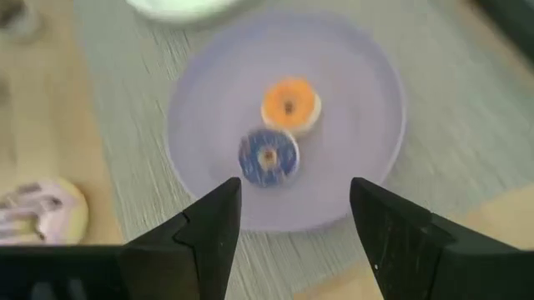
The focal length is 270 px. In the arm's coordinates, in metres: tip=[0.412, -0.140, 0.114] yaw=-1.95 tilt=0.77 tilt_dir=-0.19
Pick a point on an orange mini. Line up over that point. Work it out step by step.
Orange mini: pixel (289, 103)
Where the gripper would land: (304, 225)
Offset right in the image ≈ -0.006 m
Offset up in the image ≈ 0.097 m
Image right, in the arm's axes = (cos(yaw), sin(yaw)) = (cos(-1.95), sin(-1.95)) = (-0.370, -0.929)
Image up, in the arm's axes = (-sin(yaw), cos(yaw)) = (0.929, -0.370)
Move = offset right × image right + offset up × image up = -0.006 × (-0.370, -0.929) + 0.097 × (0.929, -0.370) = (0.092, -0.030) m
New position = tip + move = (0.412, -0.140) + (0.092, -0.030) = (0.504, -0.170) m
Length of the move = √(0.092² + (-0.030)²) = 0.097 m
Lined up before moving (within 0.02 m)? 0.097 ≥ 0.02, so no
